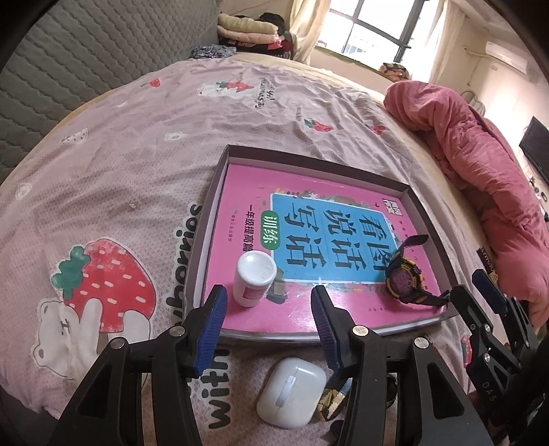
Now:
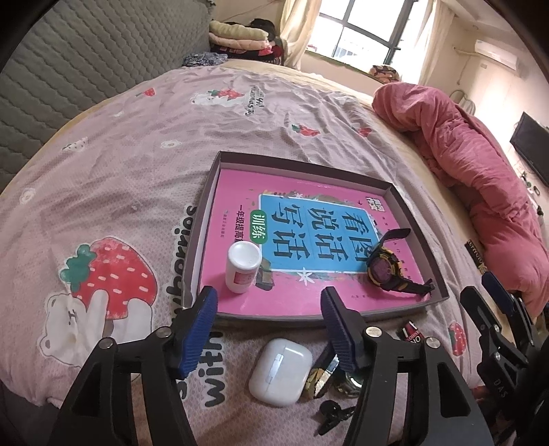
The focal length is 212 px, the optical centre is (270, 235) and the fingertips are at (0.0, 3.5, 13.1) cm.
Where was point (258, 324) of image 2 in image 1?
[268, 341]
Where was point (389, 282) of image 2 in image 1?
[408, 295]
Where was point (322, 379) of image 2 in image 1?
[335, 401]
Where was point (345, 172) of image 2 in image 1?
[361, 171]
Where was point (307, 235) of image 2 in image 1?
[323, 240]
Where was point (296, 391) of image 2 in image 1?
[308, 413]
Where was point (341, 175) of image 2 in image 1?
[357, 174]
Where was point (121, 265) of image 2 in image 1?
[116, 271]
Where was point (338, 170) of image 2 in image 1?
[354, 169]
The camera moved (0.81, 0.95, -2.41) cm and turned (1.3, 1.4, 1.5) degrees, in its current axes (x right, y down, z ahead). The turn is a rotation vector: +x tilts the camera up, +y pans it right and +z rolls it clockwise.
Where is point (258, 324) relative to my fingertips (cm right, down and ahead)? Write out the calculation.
In image 1: (268, 341)
Lens distortion: too large to triangulate
Estimated depth ≈ 15.9 cm
Right of the camera ≈ -1.0 cm
Down from the camera ≈ 7.1 cm
From the fingertips = (right, down, depth) - fingertips = (-1.0, 7.1, 15.9) - (0.0, 3.5, 13.1) = (-1.0, 3.6, 2.8) cm
Between the fingers? no
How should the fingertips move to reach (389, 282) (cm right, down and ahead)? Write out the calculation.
In image 1: (408, 295)
Lens distortion: too large to triangulate
Estimated depth ≈ 20.1 cm
Right of the camera ≈ 12.9 cm
Down from the camera ≈ 5.2 cm
From the fingertips = (right, down, depth) - fingertips = (12.9, 5.2, 20.1) - (0.0, 3.5, 13.1) = (12.9, 1.7, 7.0) cm
Between the fingers? no
